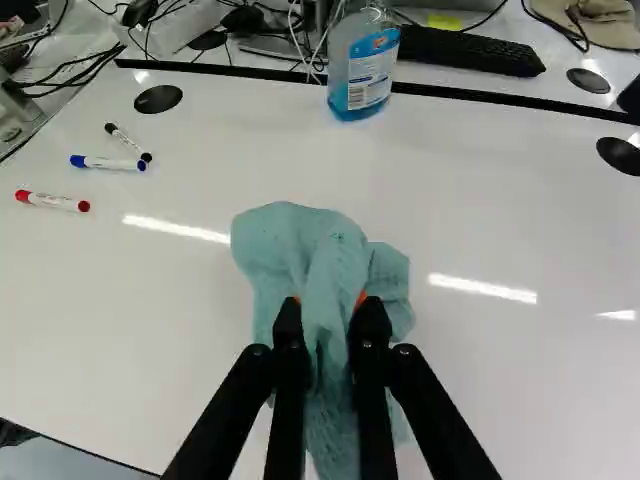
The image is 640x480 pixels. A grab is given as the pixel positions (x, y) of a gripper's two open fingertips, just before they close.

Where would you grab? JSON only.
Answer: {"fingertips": [[106, 175], [115, 157]]}

